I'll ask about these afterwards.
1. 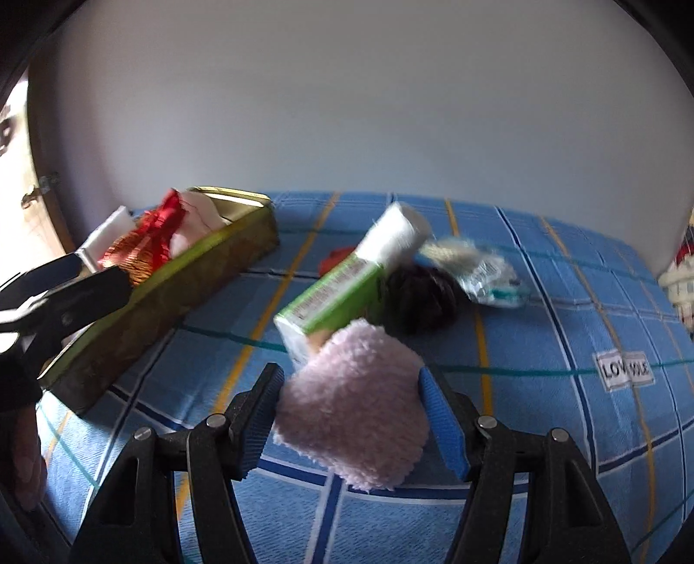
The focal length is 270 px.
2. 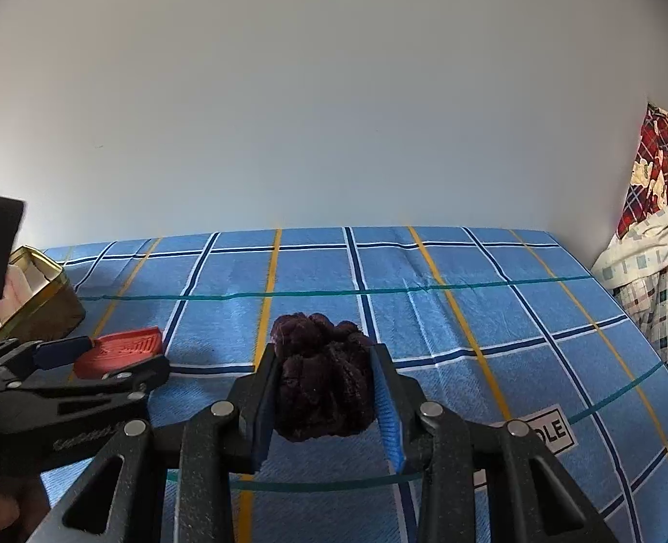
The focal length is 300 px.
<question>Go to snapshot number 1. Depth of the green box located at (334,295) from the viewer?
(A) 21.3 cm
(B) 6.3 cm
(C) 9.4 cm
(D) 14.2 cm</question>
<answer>(D)</answer>
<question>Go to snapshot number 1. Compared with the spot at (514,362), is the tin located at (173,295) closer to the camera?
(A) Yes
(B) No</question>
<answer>(B)</answer>
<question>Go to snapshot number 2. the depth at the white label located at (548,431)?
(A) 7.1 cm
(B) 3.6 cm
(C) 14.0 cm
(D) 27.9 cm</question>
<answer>(C)</answer>
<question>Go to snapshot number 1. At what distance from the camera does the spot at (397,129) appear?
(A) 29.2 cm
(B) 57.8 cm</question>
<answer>(A)</answer>
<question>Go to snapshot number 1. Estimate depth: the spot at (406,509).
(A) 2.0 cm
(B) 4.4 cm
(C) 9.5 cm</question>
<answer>(C)</answer>
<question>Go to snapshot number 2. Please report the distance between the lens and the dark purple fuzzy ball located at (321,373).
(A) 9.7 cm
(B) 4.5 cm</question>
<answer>(A)</answer>
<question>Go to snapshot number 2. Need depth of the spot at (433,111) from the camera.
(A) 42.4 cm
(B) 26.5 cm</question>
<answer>(B)</answer>
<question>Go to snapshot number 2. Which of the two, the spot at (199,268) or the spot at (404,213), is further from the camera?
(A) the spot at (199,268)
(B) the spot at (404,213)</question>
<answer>(B)</answer>
